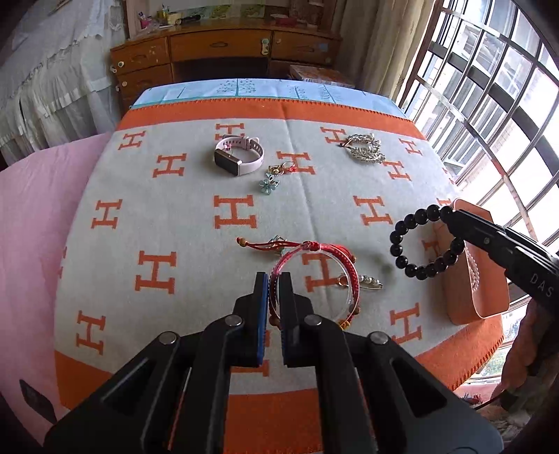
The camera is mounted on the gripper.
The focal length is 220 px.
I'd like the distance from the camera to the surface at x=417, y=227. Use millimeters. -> Around 257 millimeters.
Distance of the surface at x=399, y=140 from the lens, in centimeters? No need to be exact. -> About 37 centimeters from the camera.
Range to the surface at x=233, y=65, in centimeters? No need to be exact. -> Somewhere near 88 centimeters.
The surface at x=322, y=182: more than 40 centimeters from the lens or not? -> no
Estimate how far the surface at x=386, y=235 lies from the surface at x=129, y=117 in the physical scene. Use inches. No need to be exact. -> ~20 inches
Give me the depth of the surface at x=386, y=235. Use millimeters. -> It's roughly 244 millimeters from the lens.
